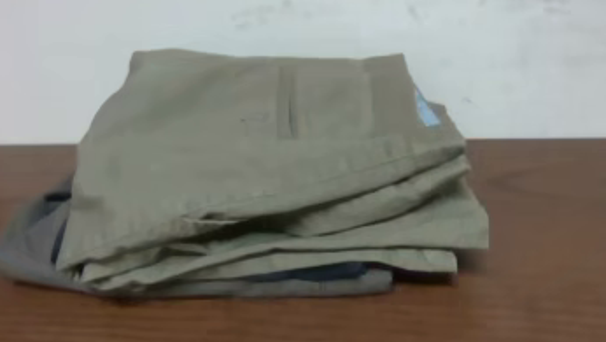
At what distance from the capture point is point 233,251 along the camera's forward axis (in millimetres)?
387

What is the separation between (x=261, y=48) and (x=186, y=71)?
139 mm

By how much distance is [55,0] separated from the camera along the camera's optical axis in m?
0.63

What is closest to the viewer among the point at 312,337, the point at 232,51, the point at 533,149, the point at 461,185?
the point at 312,337

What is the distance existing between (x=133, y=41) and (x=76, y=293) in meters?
0.30

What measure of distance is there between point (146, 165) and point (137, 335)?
11.4 cm

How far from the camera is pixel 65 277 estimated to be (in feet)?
1.38

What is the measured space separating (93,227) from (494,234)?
0.965 feet

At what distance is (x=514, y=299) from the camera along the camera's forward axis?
1.189 feet

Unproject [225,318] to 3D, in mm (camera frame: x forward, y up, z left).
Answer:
(385, -99, 52)

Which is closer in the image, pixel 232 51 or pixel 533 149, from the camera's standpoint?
pixel 533 149

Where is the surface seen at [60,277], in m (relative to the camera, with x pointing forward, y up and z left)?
(0.420, -0.076, 0.169)

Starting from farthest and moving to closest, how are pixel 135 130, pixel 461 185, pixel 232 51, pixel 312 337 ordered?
pixel 232 51, pixel 135 130, pixel 461 185, pixel 312 337

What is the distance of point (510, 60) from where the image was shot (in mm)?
554

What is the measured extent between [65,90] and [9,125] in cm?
9.2

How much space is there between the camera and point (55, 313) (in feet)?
1.35

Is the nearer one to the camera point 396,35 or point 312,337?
point 312,337

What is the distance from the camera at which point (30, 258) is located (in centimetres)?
41.8

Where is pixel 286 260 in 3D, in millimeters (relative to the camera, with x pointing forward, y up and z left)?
(383, -60, 10)

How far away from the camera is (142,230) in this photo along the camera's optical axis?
381mm

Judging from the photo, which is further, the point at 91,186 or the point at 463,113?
the point at 463,113

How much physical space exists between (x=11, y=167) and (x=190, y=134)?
0.33 meters

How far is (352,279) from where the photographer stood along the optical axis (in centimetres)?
38.1
